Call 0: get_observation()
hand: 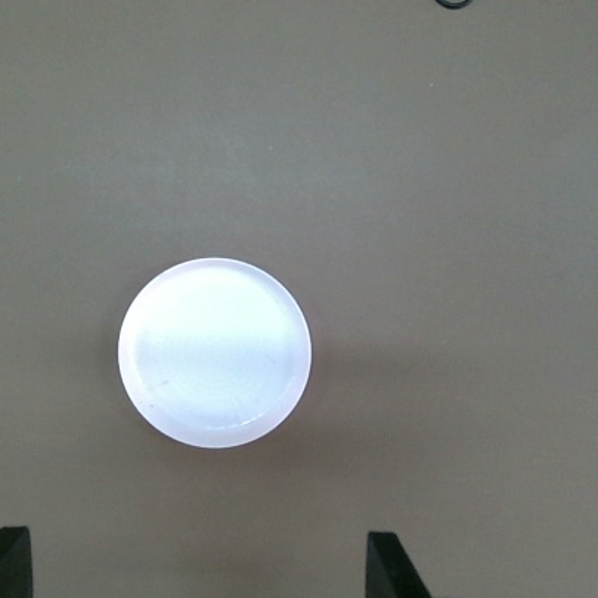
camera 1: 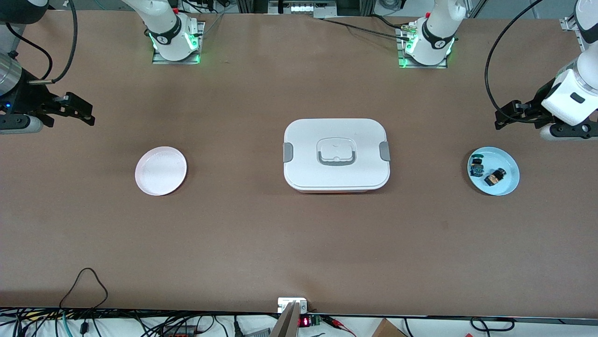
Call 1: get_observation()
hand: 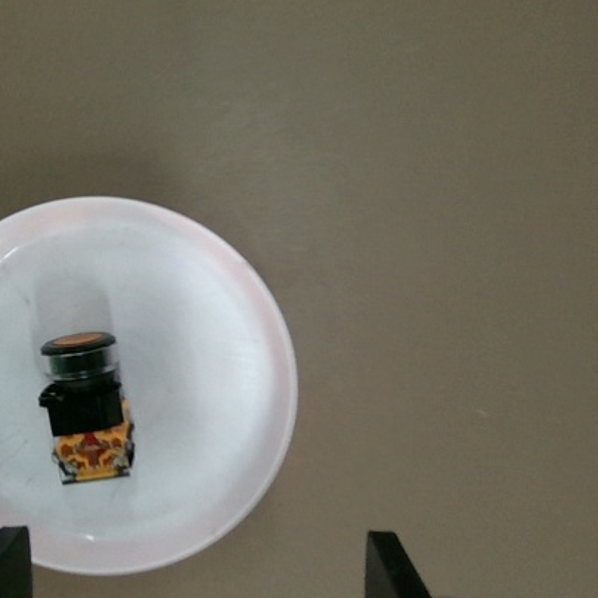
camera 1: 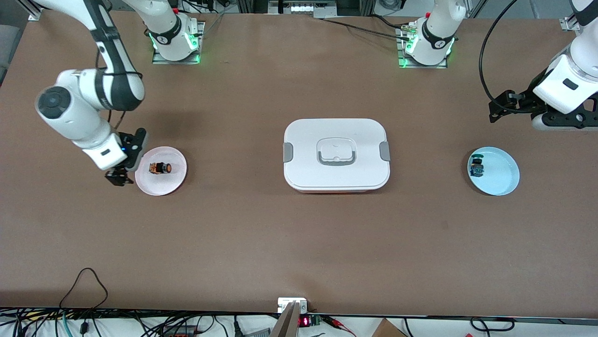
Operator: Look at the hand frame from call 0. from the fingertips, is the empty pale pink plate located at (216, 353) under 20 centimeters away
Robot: Nope.
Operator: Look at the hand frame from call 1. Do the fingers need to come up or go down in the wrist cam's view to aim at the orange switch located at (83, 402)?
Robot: Up.
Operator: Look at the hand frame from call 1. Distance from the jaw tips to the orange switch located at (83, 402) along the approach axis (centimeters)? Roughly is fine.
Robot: ~10 centimeters.
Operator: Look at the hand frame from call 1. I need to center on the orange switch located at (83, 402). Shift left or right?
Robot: Left.
